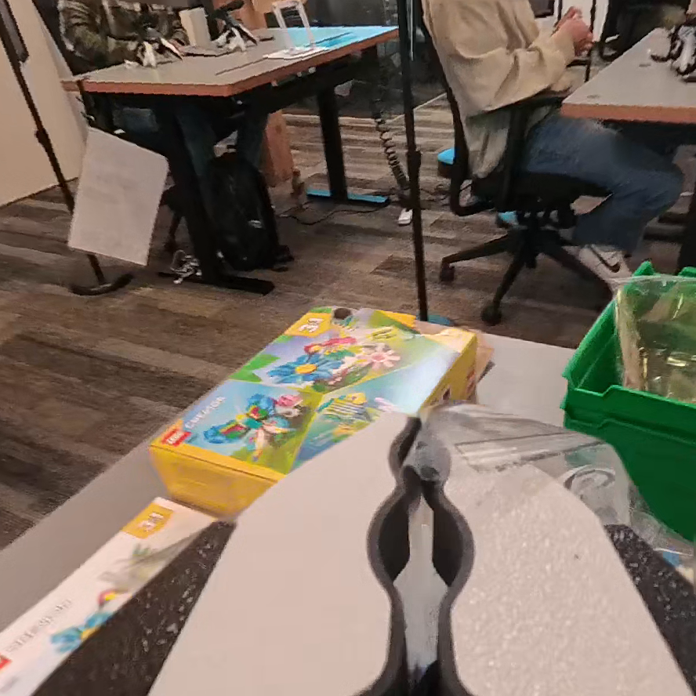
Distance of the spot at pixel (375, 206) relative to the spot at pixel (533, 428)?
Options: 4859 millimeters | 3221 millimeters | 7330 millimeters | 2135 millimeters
3221 millimeters

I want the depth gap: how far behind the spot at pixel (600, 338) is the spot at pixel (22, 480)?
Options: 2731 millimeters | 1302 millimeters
1302 millimeters

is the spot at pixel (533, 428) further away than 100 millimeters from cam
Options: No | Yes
Yes

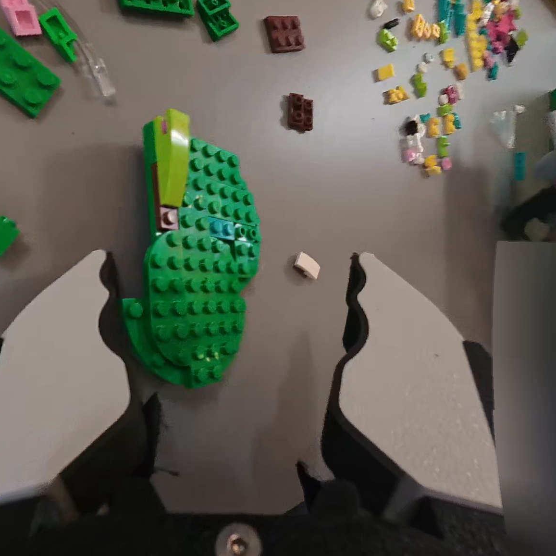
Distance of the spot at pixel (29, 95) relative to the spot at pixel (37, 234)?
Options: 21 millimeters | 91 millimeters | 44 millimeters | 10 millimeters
44 millimeters

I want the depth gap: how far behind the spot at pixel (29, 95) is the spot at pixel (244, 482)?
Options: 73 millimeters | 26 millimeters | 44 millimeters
73 millimeters

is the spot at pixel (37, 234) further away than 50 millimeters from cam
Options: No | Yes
Yes

